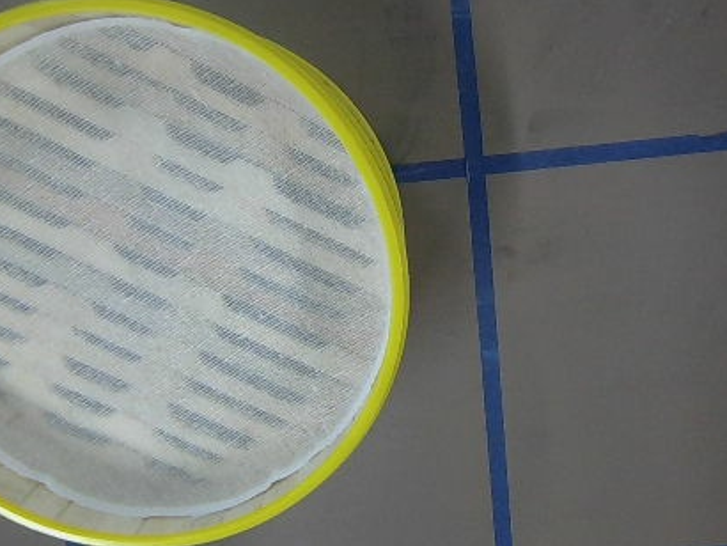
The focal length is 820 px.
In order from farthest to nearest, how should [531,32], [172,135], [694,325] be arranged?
[694,325], [531,32], [172,135]

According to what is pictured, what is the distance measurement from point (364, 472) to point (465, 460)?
0.057m

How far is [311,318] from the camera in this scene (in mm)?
361

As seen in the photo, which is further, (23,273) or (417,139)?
(417,139)

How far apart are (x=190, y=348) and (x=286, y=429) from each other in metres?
0.055

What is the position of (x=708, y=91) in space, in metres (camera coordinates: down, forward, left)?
(-0.094, 0.416, -0.178)

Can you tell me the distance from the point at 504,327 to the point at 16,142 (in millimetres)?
253

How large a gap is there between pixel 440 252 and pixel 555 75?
0.109m

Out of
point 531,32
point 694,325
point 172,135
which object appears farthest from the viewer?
point 694,325

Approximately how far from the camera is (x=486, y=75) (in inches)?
16.45

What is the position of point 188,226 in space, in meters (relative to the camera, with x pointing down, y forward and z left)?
(-0.020, 0.358, 0.075)

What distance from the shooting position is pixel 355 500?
1.528 ft

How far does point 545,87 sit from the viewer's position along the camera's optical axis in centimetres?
41.8

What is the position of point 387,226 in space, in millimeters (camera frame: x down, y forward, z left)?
(-18, 319, -9)

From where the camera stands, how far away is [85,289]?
364 mm

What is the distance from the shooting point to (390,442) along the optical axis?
459 mm

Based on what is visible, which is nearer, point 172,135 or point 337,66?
point 172,135

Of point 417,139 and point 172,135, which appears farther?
point 417,139

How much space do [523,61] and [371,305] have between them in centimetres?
15.8

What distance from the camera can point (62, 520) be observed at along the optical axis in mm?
347

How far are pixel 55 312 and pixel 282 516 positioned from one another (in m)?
0.181

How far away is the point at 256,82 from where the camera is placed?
336 mm

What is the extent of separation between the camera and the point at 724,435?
0.452 m
